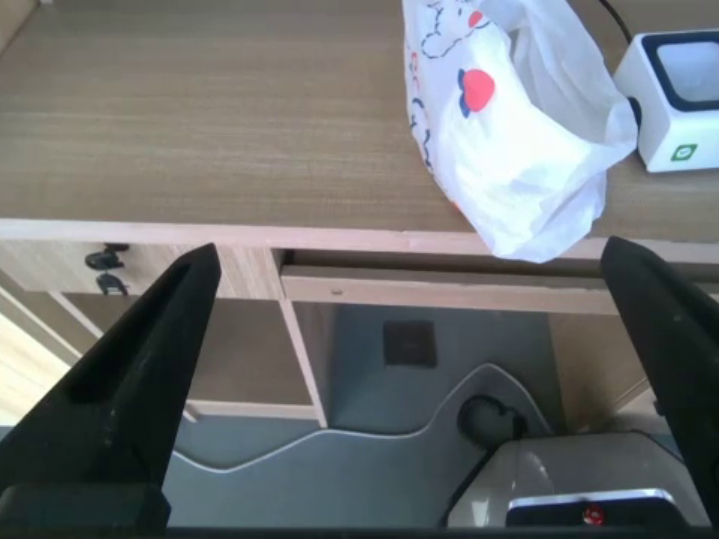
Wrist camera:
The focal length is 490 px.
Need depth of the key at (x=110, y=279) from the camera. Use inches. 18.9 in.
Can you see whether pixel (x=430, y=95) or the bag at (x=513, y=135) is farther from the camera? Pixel (x=430, y=95).
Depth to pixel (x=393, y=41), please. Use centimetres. 56.5 cm.
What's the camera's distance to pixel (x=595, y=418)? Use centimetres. 90.1 cm.
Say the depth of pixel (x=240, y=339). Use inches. 40.8 in.
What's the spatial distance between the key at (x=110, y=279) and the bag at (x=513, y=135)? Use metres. 0.388 m.
